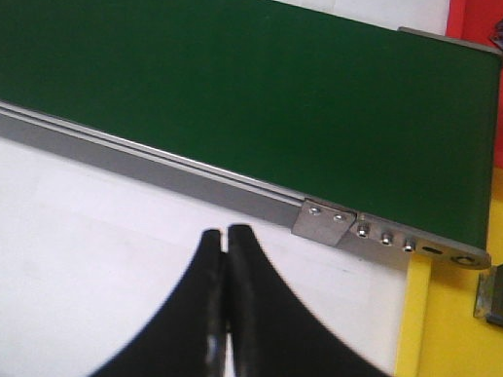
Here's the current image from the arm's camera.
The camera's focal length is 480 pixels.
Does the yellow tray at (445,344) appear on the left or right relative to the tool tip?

The yellow tray at (445,344)? right.

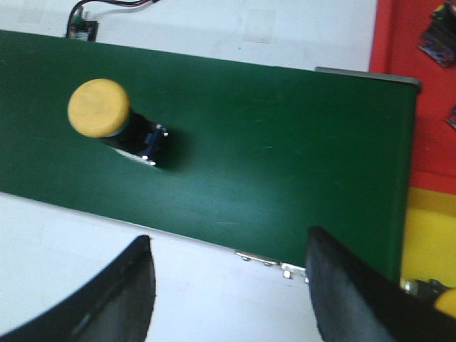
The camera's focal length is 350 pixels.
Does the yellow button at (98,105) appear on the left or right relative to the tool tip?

The yellow button at (98,105)? left.

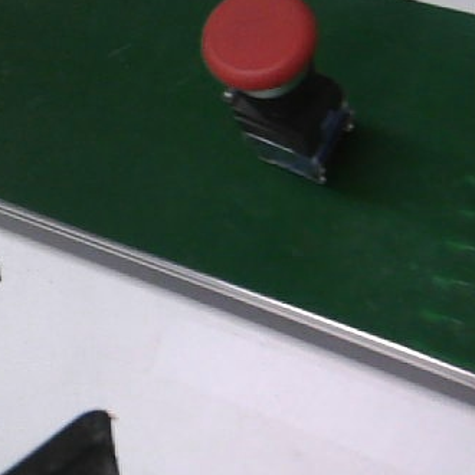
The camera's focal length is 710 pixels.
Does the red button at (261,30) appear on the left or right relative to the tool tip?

The red button at (261,30)? left.

